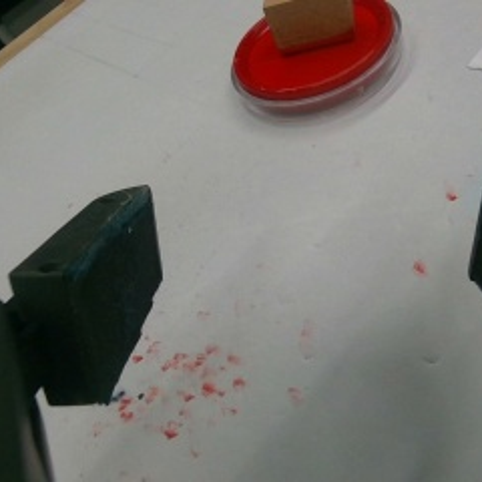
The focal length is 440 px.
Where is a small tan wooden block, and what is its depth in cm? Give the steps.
Pixel: (312, 25)
Endpoints: (270, 27), (352, 27)
Span in pixels = 352 - 270 = 82 px
Actual span ≈ 3.5 cm
Distance from the camera = focal length × actual span / span in pixels = 440 × 3.5 / 82 = 18.8 cm
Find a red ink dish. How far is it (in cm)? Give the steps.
Pixel: (300, 83)
Endpoints: (234, 76), (399, 43)
Span in pixels = √((399 - 234)² + (76 - 43)²) = 168 px
Actual span ≈ 7.5 cm
Distance from the camera = focal length × actual span / span in pixels = 440 × 7.5 / 168 = 19.6 cm
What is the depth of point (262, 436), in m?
0.125
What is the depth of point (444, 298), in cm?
13.1
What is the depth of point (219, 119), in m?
0.213
